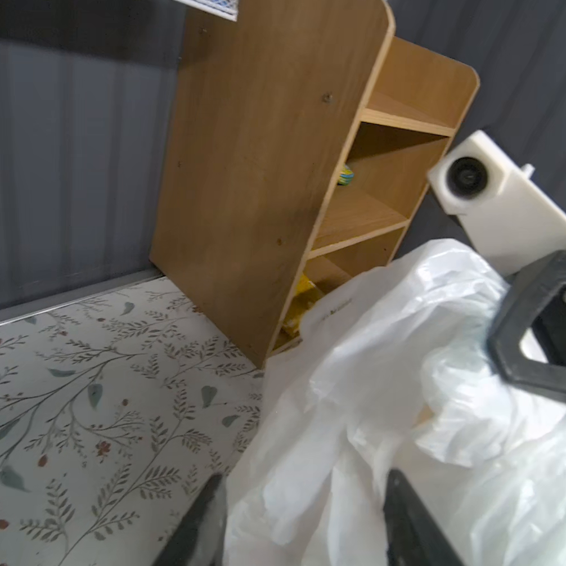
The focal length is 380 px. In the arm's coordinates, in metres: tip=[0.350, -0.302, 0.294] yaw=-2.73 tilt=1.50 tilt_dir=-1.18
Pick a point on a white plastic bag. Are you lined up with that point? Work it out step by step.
White plastic bag: pixel (503, 464)
Where the gripper would land, going straight down: below the picture
Offset right in the picture ≈ 0.075 m
Offset up in the picture ≈ 0.025 m
Picture right, in the arm's axes = (cos(yaw), sin(yaw)) = (cos(-2.73), sin(-2.73)) = (-0.916, -0.400)
Picture up, in the arm's axes = (-sin(yaw), cos(yaw)) = (0.400, -0.916)
Move = offset right × picture right + offset up × picture up = 0.075 × (-0.916, -0.400) + 0.025 × (0.400, -0.916) = (-0.059, -0.053) m
Goal = tip + move = (0.350, -0.302) + (-0.059, -0.053) = (0.291, -0.355) m
Length of the move = √((-0.059)² + (-0.053)²) = 0.079 m
Lined up (within 0.02 m)? 0.079 ≥ 0.02, so no
